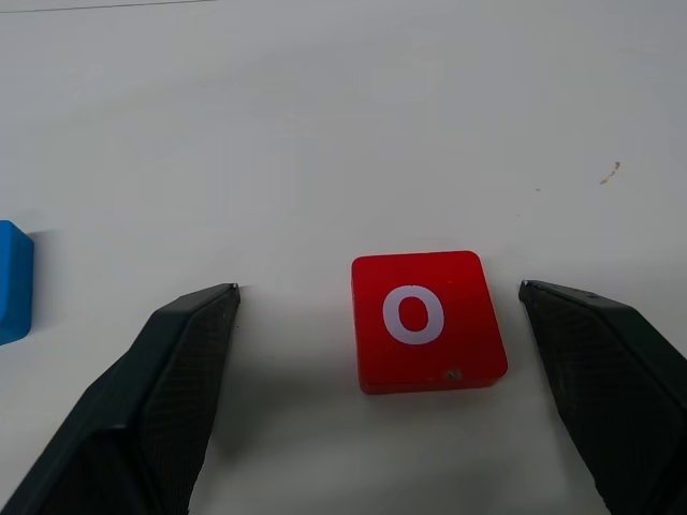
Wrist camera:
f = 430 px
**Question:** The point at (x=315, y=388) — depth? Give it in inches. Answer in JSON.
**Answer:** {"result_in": 4.0}

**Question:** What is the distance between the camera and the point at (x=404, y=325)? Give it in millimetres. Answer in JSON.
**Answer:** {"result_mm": 98}

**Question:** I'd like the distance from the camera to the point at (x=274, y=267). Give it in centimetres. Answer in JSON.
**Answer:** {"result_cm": 12.0}

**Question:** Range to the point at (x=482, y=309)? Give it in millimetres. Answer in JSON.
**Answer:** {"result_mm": 100}

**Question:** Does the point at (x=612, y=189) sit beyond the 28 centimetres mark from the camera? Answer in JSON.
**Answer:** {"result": false}

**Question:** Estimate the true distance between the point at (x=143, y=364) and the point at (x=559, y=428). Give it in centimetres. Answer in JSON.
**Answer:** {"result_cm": 9.0}

